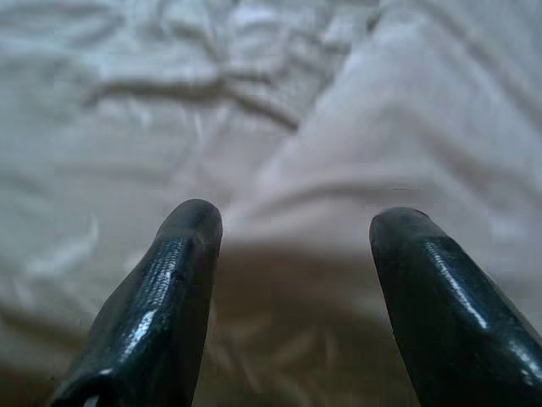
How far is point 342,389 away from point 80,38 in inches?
17.59

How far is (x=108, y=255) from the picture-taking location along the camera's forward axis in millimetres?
272

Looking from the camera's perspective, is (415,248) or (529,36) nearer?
(415,248)

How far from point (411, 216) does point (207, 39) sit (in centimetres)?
42.1

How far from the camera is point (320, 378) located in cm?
23.0

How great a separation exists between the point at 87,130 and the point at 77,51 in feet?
0.388

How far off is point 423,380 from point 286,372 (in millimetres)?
181

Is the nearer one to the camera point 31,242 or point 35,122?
point 31,242

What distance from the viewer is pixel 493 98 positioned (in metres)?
0.303

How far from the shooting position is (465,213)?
0.222 metres

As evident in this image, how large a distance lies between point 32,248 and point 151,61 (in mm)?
241

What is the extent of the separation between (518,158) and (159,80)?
35.0cm

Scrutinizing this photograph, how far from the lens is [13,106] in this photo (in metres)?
0.329

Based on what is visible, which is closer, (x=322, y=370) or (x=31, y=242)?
(x=322, y=370)

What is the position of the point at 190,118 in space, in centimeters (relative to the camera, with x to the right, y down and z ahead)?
(-8.7, -8.8, 36.2)

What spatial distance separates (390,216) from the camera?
0.094 meters

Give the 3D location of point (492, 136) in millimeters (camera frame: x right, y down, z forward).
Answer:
(176, -52, 270)

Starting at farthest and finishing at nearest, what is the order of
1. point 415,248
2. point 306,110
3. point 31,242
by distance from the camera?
1. point 306,110
2. point 31,242
3. point 415,248

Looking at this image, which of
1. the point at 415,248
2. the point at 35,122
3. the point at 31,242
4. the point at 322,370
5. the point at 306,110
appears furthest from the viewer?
the point at 306,110

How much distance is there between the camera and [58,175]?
300 millimetres

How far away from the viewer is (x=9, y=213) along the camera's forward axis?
275 millimetres

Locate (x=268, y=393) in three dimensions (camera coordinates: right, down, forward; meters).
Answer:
(-0.003, 0.137, 0.242)

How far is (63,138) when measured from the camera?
0.321 m
